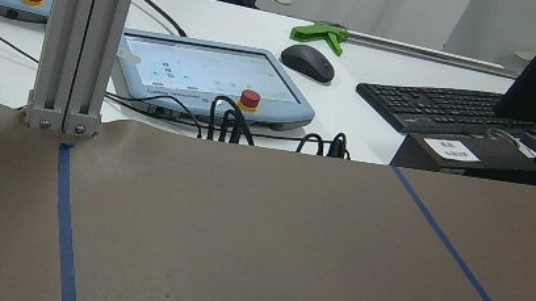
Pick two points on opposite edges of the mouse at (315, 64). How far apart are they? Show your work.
Physical size: about 10.2 cm
Endpoints: (286, 50), (334, 73)
Apparent size = sqrt((334 - 286)^2 + (73 - 50)^2) = 53 px
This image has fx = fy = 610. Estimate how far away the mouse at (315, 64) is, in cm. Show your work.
Distance from the camera = focal length * physical size / apparent size = 610 * 10.2 / 53 = 117.4 cm
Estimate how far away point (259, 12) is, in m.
1.35
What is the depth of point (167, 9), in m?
1.21
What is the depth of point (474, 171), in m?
0.90
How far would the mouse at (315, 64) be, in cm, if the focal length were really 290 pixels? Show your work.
Distance from the camera = focal length * physical size / apparent size = 290 * 10.2 / 53 = 55.8 cm
